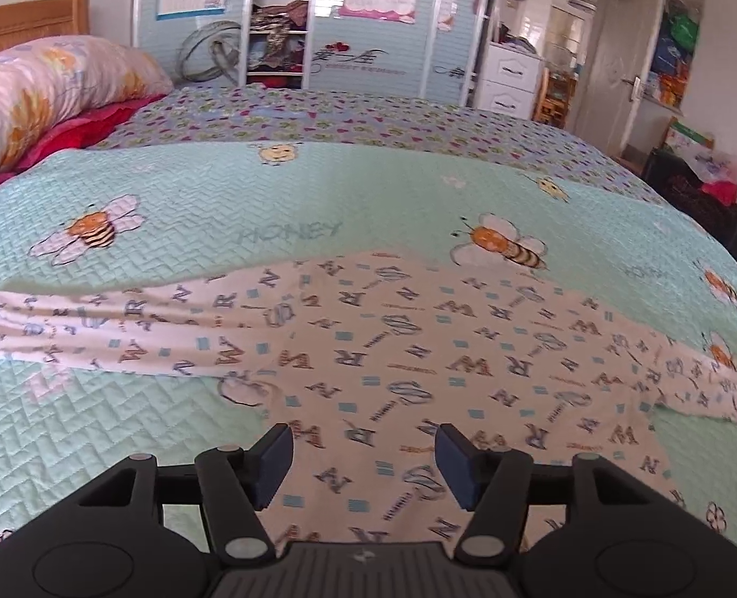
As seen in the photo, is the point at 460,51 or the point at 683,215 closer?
the point at 683,215

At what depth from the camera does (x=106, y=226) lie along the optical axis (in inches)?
18.26

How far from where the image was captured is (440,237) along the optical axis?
0.529m

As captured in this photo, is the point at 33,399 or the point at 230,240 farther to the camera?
the point at 230,240

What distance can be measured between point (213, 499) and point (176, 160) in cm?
74.8

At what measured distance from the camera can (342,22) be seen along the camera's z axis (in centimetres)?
186.5

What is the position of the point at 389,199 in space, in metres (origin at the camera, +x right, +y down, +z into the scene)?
(0.033, -0.153, 0.603)

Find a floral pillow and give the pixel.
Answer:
(30, 93)

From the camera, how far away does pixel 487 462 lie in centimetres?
9.5

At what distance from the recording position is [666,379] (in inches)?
14.07

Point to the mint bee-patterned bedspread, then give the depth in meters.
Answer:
(197, 223), 0.488 meters

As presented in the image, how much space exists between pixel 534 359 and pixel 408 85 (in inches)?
87.12

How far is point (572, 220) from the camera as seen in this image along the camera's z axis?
0.672 meters

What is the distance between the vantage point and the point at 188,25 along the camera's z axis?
1.739m

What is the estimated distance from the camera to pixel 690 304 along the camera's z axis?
0.514 m

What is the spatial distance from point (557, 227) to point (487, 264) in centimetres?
24.2

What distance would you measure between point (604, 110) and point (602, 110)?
1.15 inches

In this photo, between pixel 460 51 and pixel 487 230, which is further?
pixel 460 51

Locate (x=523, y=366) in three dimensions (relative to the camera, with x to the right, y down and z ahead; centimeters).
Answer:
(14.4, 6.0, 34.9)
